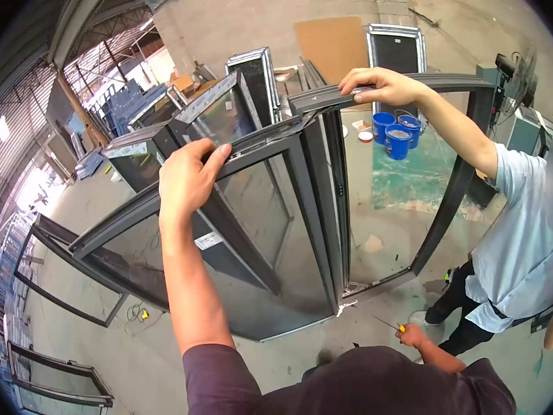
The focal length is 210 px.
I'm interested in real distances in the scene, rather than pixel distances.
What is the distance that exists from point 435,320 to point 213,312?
1.28m

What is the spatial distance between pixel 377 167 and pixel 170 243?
2.15m

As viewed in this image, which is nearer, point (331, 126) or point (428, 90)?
point (428, 90)

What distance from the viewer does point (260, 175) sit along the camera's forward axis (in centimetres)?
131.9

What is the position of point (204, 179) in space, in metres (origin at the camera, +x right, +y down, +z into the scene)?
(-0.104, -0.042, 0.293)

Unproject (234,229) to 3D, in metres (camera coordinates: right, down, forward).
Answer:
(-0.199, 0.102, 0.998)

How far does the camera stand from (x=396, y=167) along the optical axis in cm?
197.4

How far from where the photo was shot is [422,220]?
60.11 inches

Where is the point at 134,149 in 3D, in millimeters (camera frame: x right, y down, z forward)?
(-501, -209, 611)

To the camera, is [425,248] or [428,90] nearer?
[428,90]

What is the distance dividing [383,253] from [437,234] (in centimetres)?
63.3

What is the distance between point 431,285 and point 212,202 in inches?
60.98

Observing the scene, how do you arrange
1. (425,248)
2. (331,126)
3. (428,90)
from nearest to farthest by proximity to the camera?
1. (428,90)
2. (331,126)
3. (425,248)

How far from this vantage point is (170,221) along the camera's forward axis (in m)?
0.28

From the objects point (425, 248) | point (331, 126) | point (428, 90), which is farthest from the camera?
point (425, 248)

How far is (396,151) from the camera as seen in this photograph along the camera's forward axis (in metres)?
1.87

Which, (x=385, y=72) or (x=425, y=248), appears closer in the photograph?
(x=385, y=72)

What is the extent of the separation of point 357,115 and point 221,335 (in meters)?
2.88

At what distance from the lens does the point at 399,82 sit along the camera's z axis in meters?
0.27

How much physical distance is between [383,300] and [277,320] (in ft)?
2.48

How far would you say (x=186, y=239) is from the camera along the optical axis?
0.29 metres

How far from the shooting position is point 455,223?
4.193ft

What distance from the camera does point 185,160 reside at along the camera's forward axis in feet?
0.93
